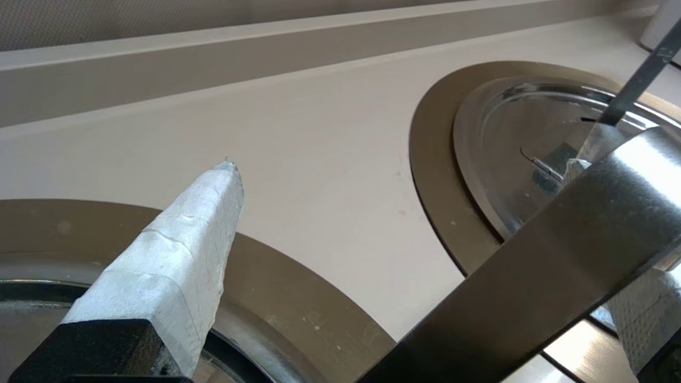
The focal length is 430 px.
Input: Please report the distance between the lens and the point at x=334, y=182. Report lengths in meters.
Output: 0.217 meters.
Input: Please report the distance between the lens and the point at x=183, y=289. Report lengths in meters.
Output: 0.073 meters.
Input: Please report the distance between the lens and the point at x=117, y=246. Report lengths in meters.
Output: 0.167 meters.
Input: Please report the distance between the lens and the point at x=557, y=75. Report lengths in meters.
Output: 0.334 meters.
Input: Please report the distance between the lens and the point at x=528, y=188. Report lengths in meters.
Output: 0.233 meters.
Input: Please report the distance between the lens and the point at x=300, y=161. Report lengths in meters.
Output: 0.225 meters.
